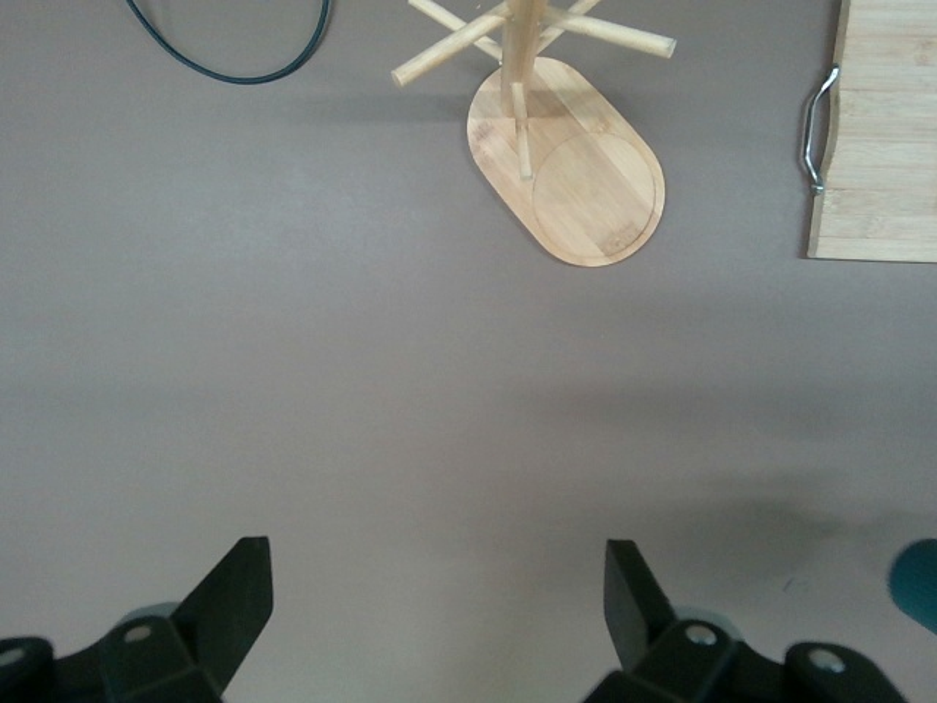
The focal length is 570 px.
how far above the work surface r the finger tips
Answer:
The drop is 17.1 in.
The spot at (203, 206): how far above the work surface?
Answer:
It's 0.0 in up.
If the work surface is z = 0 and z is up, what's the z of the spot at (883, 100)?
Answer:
It's 0.6 in up.
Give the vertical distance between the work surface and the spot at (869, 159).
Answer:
Its height is 0.7 in.
